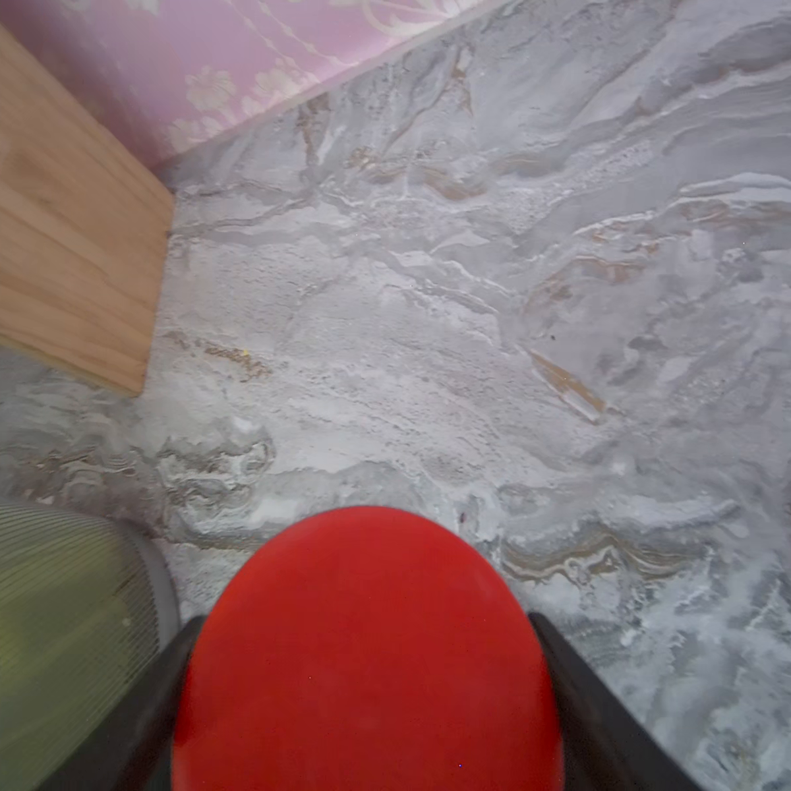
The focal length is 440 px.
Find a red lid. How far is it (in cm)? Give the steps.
Position in the image: (366, 677)
Edges: (194, 649), (540, 649)
Size in the image = 540 - 194 = 346 px
Real size ≈ 6.1 cm
Distance from the camera = focal length * real size / size in the image = 440 * 6.1 / 346 = 7.8 cm
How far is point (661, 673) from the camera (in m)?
0.186
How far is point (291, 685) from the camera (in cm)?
7.4
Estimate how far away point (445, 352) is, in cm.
27.3
